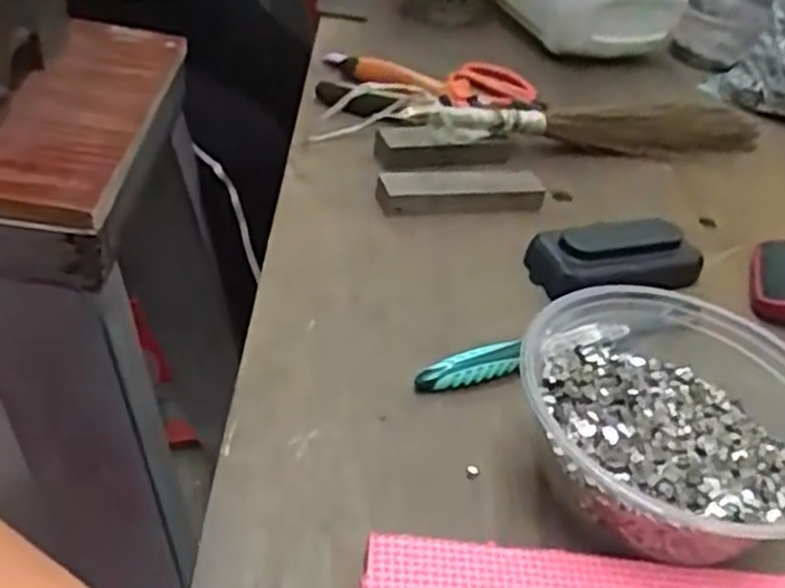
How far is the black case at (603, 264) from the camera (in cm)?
47.8
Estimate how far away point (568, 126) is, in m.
0.58
